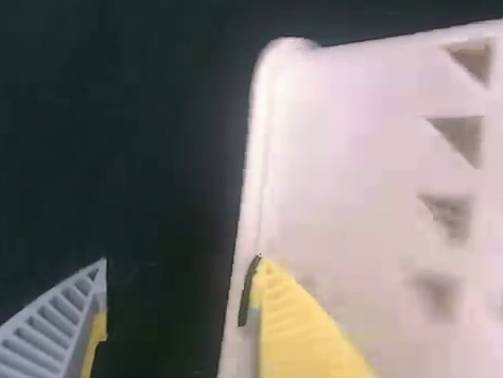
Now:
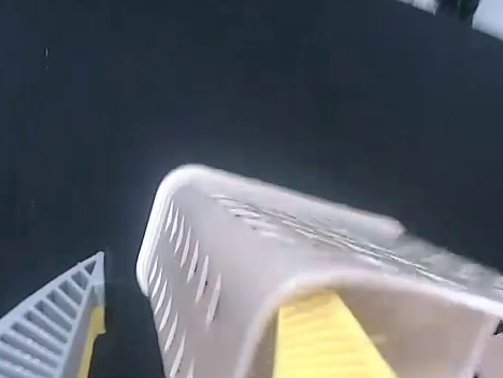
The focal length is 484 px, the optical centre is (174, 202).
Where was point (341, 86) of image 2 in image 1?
out of view
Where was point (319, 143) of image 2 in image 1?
out of view
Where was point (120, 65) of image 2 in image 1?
out of view
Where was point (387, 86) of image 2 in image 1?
out of view
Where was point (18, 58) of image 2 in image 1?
out of view
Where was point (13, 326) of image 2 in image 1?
on the gripper
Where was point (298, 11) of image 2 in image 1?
out of view
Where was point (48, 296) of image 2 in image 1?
on the gripper
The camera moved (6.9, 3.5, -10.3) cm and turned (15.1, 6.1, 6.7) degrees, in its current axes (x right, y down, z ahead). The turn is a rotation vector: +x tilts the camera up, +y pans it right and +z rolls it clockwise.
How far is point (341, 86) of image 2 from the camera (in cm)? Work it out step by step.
Same point in image 1: out of view, so can't triangulate
Estimated depth ~ 32.2 cm
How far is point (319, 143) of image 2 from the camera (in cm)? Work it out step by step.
Same point in image 1: out of view, so can't triangulate
Estimated depth ~ 31.1 cm
